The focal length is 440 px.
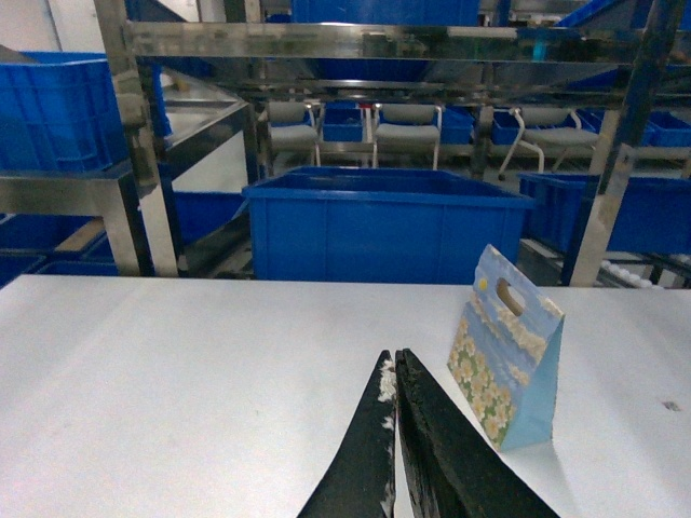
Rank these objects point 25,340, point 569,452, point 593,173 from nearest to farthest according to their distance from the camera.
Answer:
point 569,452
point 25,340
point 593,173

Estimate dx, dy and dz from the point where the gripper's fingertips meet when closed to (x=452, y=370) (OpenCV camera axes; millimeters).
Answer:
(102, 92, 390)

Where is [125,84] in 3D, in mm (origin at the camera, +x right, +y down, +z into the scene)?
(-297, -240, 559)

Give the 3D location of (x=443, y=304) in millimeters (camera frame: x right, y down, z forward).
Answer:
(126, 51, 626)

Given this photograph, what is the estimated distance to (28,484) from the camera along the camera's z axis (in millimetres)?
371

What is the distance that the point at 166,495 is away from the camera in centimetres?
36.4

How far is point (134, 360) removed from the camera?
0.51 m

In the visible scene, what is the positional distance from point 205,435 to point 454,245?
1.571ft

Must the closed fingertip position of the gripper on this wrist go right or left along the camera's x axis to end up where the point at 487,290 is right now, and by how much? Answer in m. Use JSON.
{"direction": "right", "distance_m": 0.120}

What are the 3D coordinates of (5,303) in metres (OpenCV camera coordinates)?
(-0.490, 0.048, 0.606)

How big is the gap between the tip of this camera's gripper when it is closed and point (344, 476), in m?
0.04

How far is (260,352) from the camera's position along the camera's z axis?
532 mm

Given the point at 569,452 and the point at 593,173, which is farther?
the point at 593,173

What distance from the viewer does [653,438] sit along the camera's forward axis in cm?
42.3

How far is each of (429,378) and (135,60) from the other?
614 millimetres

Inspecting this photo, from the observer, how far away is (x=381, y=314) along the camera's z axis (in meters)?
0.60

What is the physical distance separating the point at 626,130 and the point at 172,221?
0.65 metres

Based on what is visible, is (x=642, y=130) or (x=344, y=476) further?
(x=642, y=130)

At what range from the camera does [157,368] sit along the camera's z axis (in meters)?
0.50

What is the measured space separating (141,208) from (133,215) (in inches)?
1.25

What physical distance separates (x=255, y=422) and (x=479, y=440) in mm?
401

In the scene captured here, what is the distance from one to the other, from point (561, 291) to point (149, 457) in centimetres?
58.7

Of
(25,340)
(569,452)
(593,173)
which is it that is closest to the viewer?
(569,452)

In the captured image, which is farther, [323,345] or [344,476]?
[323,345]

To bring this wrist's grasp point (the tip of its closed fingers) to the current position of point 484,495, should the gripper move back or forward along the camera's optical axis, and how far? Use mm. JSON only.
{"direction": "back", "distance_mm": 39}

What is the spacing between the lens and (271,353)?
0.53m

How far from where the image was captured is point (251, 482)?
37.6 centimetres
